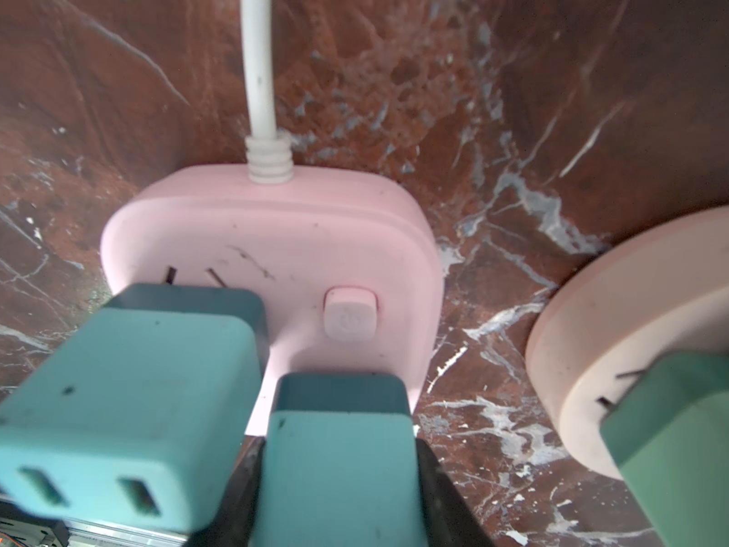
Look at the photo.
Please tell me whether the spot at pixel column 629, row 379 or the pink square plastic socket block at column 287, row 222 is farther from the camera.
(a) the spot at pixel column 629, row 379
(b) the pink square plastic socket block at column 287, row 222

a

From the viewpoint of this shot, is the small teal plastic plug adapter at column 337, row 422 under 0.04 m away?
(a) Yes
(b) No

b

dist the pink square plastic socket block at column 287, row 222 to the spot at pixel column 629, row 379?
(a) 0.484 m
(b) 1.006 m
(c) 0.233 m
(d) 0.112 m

d

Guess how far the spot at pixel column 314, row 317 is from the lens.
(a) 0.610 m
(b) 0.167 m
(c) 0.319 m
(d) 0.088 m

d

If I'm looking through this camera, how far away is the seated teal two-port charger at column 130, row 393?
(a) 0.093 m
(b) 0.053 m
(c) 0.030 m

b

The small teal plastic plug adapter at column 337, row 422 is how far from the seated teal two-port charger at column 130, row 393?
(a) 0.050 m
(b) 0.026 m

a

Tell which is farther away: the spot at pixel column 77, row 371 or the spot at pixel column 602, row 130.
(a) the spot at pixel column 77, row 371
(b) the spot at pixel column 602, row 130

b

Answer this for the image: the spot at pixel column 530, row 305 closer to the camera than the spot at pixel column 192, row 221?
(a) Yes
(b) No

b

